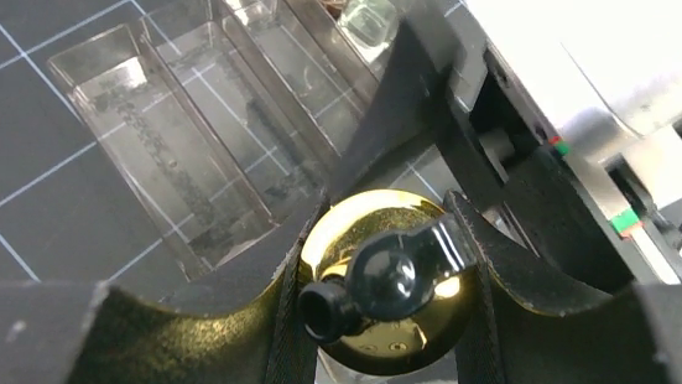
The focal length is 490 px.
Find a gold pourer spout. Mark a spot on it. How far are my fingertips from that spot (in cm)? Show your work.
Where the fingertips would meet: pixel (385, 198), depth ≈ 14.9 cm
Gold pourer spout: pixel (385, 297), depth ≈ 8.6 cm
Forward = object depth - fingertip depth = 8.6 - 14.9 = -6.3 cm
Right of the fingertips ≈ 0.1 cm
Down from the fingertips ≈ 1.0 cm
Distance = sqrt(forward^2 + right^2 + down^2) = sqrt((-6.3)^2 + 0.1^2 + 1.0^2) = 6.4 cm
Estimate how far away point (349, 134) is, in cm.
51.6
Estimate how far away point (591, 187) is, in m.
0.127
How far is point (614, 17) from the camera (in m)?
0.105
